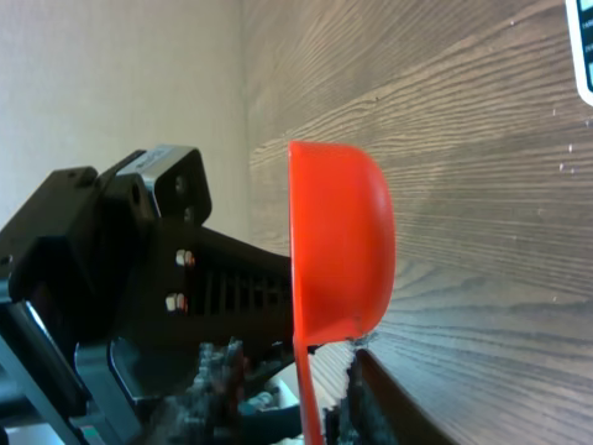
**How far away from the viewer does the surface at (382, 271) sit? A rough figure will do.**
I'd estimate 11 cm.

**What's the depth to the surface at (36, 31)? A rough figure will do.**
70 cm or so.

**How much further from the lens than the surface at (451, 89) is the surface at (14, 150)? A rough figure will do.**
by 42 cm

